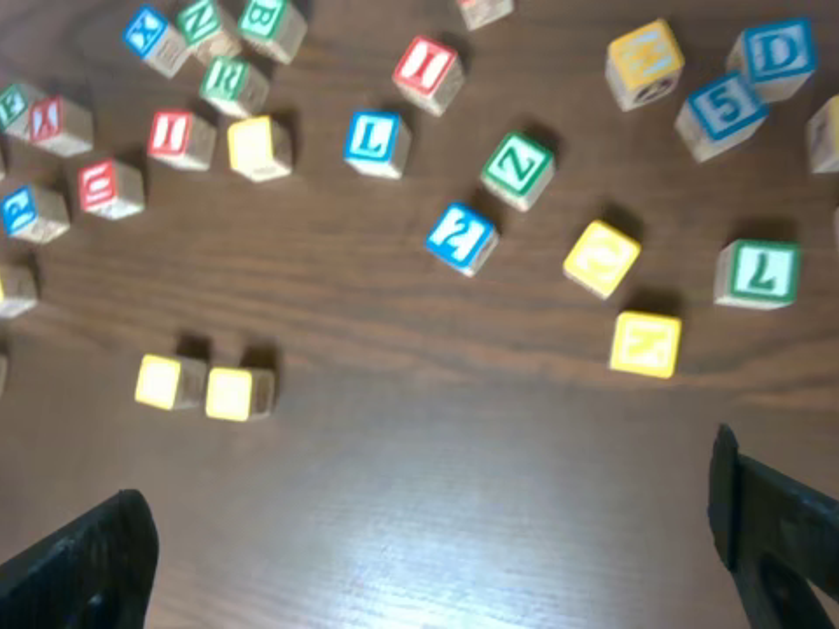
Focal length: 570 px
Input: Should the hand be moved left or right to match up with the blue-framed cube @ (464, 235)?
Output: right
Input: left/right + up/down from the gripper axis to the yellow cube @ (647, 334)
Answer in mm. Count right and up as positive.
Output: [+121, -63]
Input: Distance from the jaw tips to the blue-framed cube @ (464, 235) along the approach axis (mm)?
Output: 242
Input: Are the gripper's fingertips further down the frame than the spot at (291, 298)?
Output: Yes
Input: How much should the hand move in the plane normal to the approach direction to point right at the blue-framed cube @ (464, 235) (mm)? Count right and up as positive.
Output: [+27, -24]
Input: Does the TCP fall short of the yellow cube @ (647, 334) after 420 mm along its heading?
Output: No
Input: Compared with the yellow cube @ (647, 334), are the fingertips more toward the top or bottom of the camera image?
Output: Bottom
